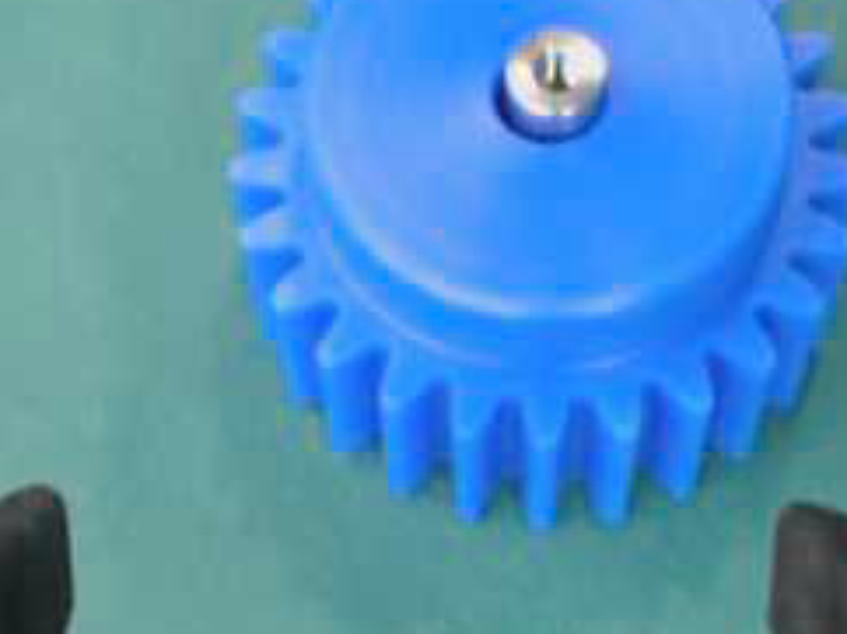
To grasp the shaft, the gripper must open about 12mm.
